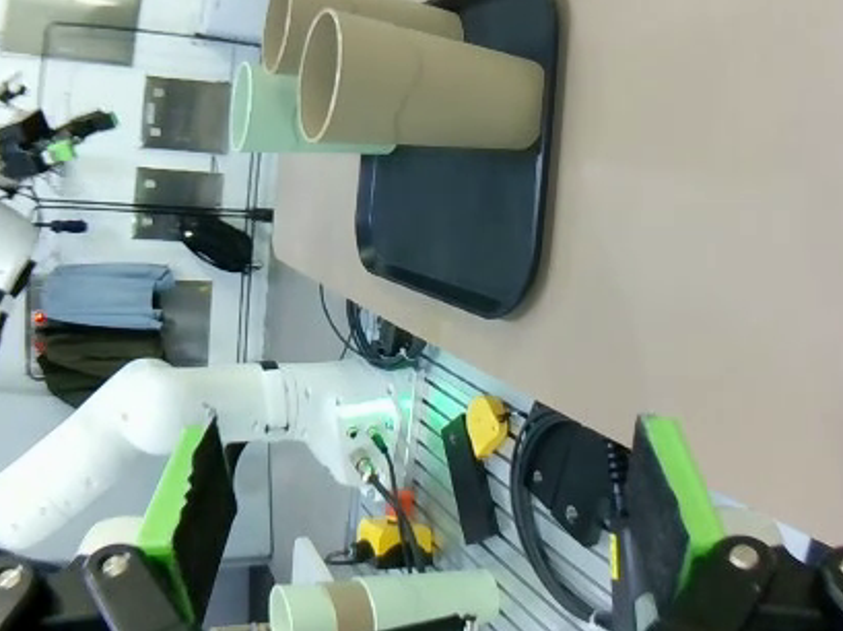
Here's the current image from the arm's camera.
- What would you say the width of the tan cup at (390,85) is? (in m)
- approximately 0.072 meters
